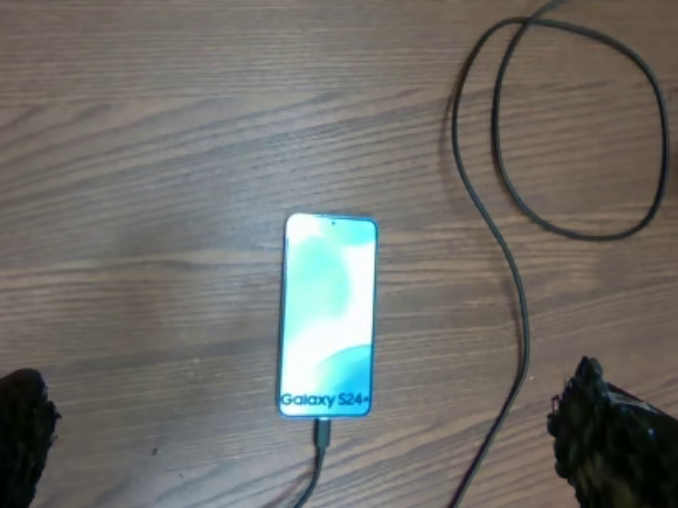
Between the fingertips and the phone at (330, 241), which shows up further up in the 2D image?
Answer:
the phone at (330, 241)
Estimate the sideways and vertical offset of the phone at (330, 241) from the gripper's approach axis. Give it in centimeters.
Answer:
right 1 and down 14
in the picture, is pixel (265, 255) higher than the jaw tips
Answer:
yes
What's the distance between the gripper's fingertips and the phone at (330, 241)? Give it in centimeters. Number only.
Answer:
34
